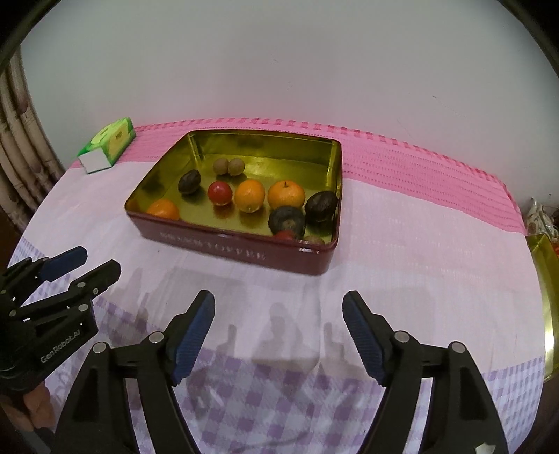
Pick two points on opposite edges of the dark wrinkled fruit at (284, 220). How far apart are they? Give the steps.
Real span ≈ 3.7 cm
Edge pixels: (268, 218), (305, 224)
Span in the image = √((305 - 268)² + (224 - 218)²) = 37 px
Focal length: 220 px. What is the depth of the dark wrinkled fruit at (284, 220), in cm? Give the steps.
Depth = focal length · real span / span in the image = 220 · 3.7 / 37 = 22.0 cm
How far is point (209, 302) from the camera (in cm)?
10.5
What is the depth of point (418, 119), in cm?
29.8
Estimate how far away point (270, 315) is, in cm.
18.1
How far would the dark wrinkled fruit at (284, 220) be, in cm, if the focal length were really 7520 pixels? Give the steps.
Depth = focal length · real span / span in the image = 7520 · 3.7 / 37 = 752.0 cm
